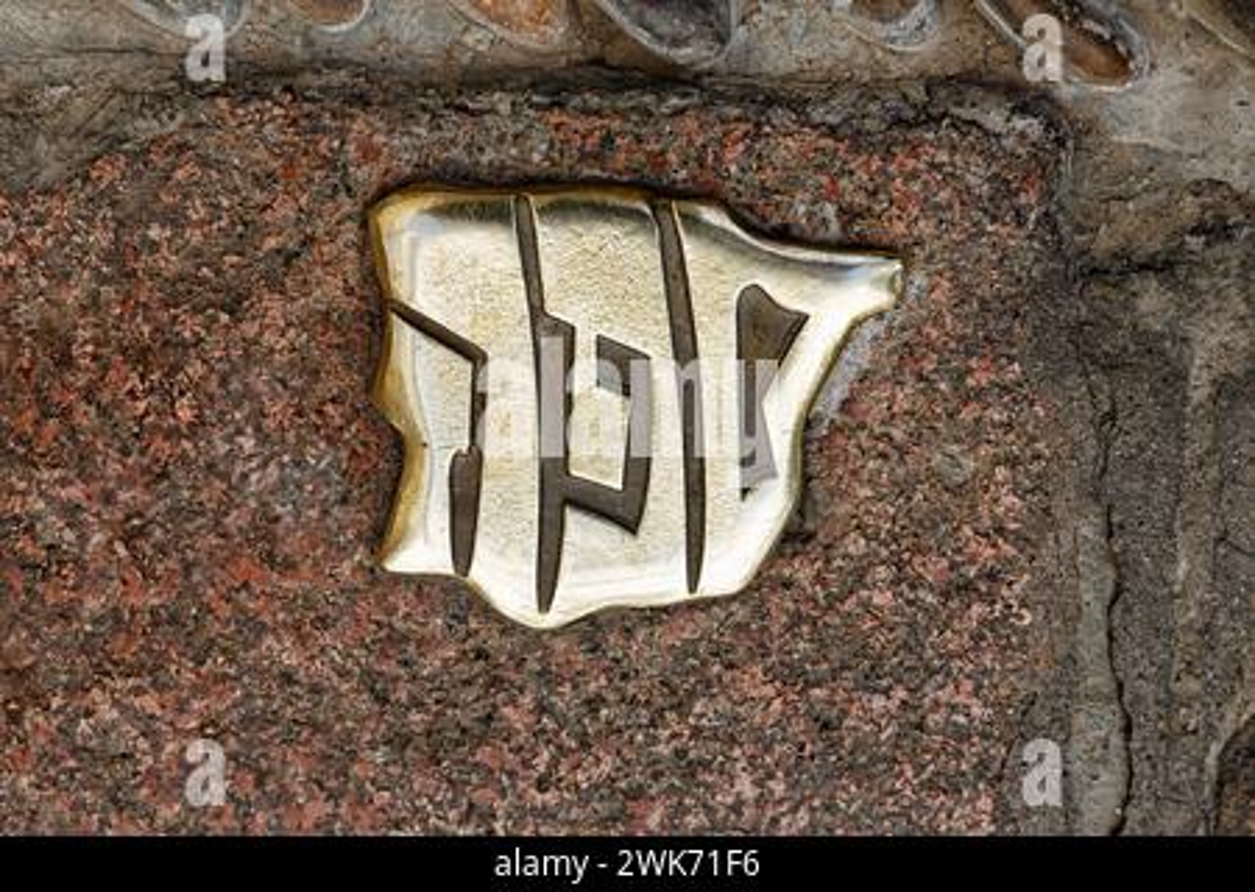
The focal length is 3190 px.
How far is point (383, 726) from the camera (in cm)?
67.0
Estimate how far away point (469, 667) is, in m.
0.67
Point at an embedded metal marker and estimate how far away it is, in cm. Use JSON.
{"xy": [601, 391], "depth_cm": 65.8}
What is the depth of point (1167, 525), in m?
0.68
